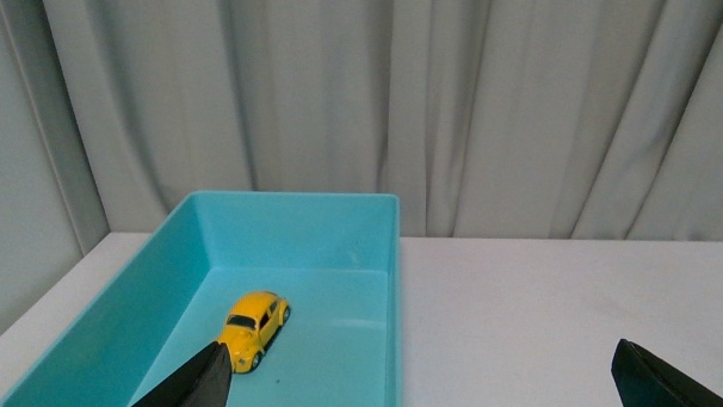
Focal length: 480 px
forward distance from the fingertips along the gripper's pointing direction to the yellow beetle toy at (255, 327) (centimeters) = 25.9
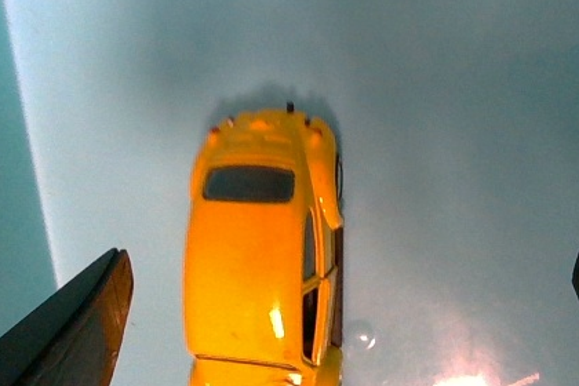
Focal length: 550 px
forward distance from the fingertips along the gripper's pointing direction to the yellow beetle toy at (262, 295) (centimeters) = 2.6
